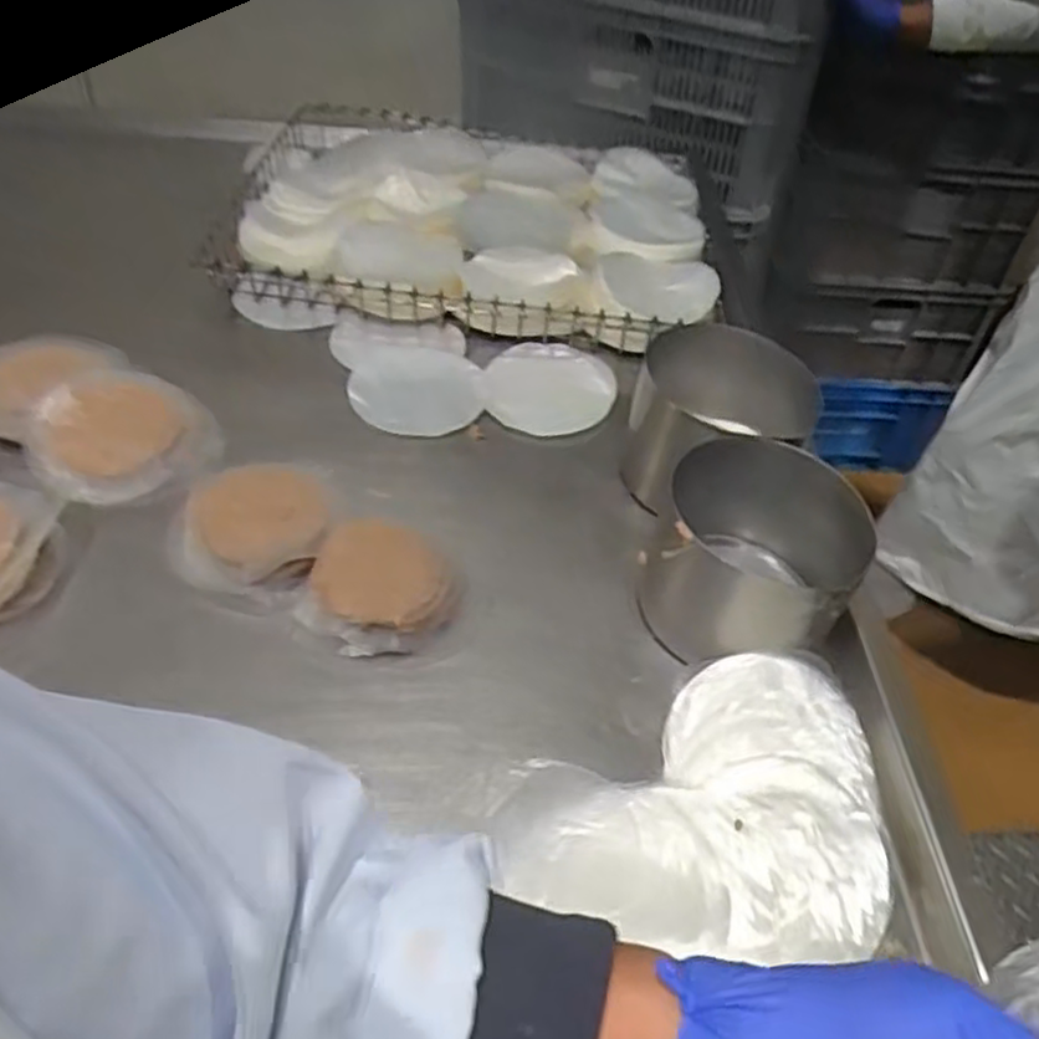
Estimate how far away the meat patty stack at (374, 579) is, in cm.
61.4
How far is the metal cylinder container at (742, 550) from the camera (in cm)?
62.2
